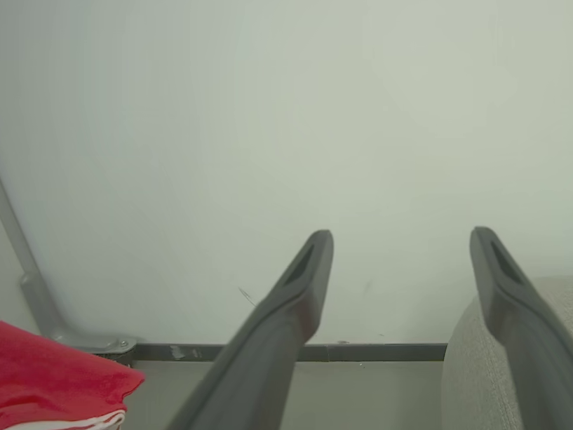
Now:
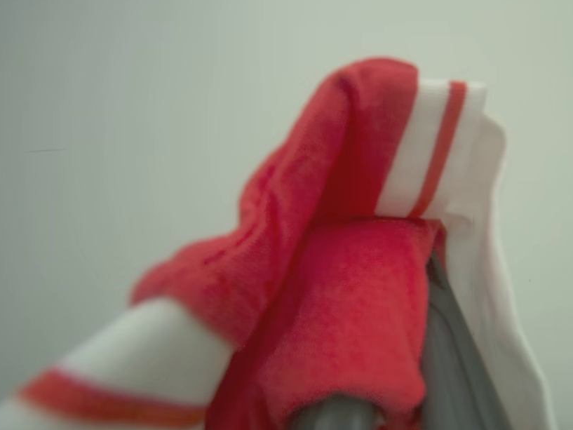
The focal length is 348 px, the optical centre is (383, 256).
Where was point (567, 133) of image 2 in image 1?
out of view
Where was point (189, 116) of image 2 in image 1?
out of view
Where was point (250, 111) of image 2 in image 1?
out of view
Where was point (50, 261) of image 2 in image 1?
[88, 37]
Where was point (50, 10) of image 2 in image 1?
out of view
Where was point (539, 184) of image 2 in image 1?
out of view
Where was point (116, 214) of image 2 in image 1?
out of view
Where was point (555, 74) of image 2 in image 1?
out of view
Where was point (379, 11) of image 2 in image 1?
out of view
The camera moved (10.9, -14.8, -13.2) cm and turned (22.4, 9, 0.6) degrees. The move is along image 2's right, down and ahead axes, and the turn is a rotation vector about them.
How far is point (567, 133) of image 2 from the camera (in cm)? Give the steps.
Match in image 1: out of view, so can't triangulate
Depth: about 72.2 cm
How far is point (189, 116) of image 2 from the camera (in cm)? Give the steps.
Match in image 1: out of view, so can't triangulate
Depth: about 68.9 cm
